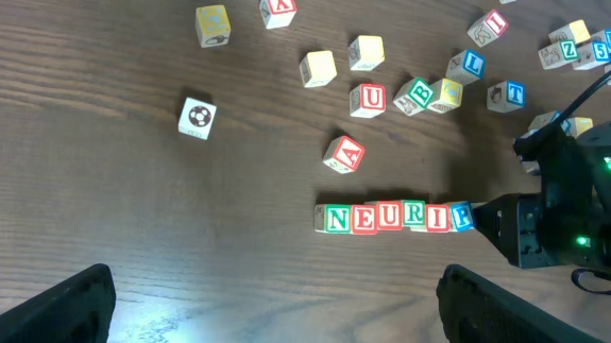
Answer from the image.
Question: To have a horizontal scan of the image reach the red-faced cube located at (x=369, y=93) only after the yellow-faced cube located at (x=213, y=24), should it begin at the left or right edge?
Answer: left

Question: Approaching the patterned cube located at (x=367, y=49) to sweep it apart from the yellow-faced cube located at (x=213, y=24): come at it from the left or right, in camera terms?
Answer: left

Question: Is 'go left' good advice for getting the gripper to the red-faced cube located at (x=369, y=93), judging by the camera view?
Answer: no

